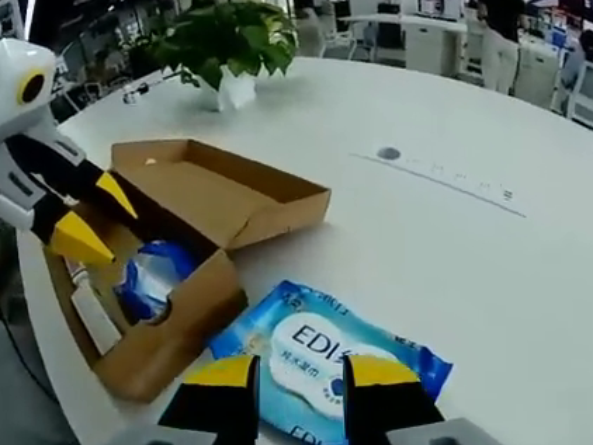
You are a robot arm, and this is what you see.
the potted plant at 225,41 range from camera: 22.1 inches
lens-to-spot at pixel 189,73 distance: 29.5 inches
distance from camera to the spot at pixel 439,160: 17.7 inches
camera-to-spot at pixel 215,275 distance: 9.5 inches
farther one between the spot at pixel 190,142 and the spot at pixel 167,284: the spot at pixel 190,142
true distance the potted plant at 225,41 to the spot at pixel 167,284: 21.9 inches
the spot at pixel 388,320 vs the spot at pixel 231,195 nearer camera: the spot at pixel 388,320
